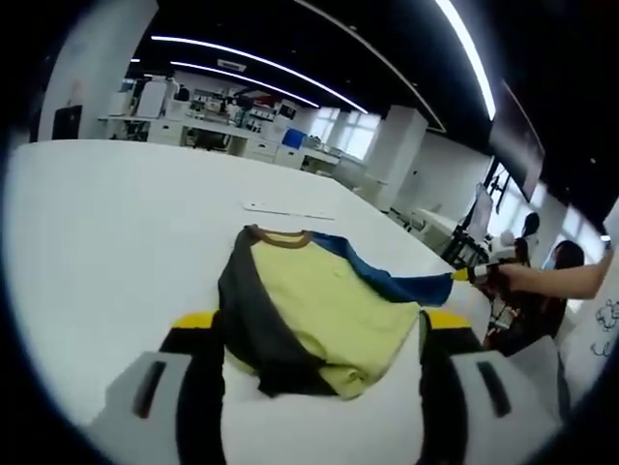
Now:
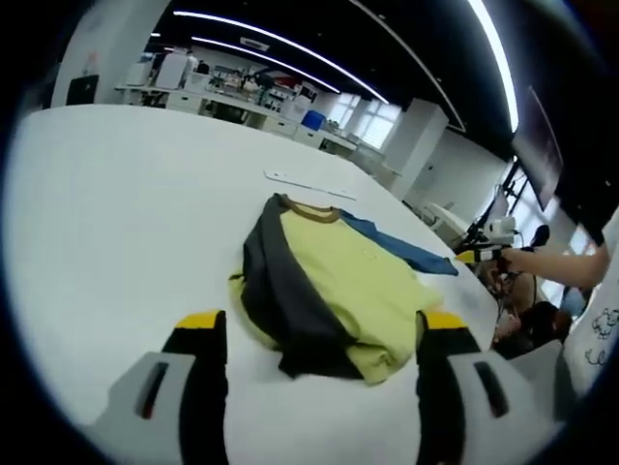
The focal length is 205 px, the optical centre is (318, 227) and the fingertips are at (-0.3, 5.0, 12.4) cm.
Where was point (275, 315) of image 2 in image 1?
[247, 344]
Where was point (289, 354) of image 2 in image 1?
[264, 377]
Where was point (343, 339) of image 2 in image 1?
[312, 362]
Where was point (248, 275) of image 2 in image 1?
[222, 309]
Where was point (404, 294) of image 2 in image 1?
[377, 312]
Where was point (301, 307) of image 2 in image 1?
[270, 336]
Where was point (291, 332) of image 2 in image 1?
[262, 359]
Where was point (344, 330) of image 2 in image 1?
[311, 355]
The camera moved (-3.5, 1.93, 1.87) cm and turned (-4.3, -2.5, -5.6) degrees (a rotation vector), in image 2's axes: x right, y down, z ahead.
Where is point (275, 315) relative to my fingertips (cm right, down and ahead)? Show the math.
In image 1: (247, 344)
Lens distortion: too large to triangulate
Depth ≈ 16.5 cm
Right of the camera ≈ -3.8 cm
Down from the camera ≈ 7.7 cm
Offset = (right, down, depth) - fingertips = (-3.8, 7.7, 16.5) - (-0.3, 5.0, 12.4) = (-3.5, 2.7, 4.1) cm
Between the fingers? no
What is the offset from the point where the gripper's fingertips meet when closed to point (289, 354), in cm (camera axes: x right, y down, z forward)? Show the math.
In image 1: (264, 377)
Lens distortion: too large to triangulate
Depth ≈ 15.5 cm
Right of the camera ≈ -2.6 cm
Down from the camera ≈ 11.2 cm
Offset = (right, down, depth) - fingertips = (-2.6, 11.2, 15.5) - (-0.3, 5.0, 12.4) = (-2.3, 6.2, 3.1) cm
Between the fingers? no
